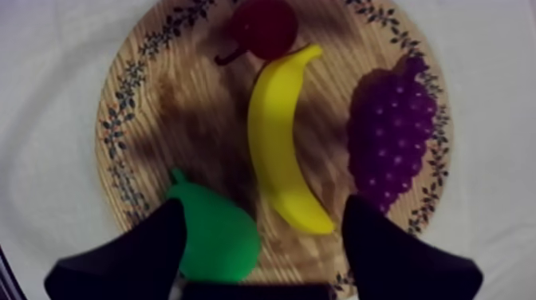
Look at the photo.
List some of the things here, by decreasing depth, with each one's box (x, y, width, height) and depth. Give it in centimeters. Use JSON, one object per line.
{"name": "round wooden plate", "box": [96, 0, 356, 297], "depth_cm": 21.8}
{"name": "purple toy grapes", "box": [347, 57, 90, 156], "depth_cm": 20.9}
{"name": "yellow toy banana", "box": [248, 45, 86, 189], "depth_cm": 20.3}
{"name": "red toy cherry", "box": [215, 0, 83, 65], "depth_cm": 19.3}
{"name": "green toy pear", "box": [167, 169, 94, 113], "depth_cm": 19.2}

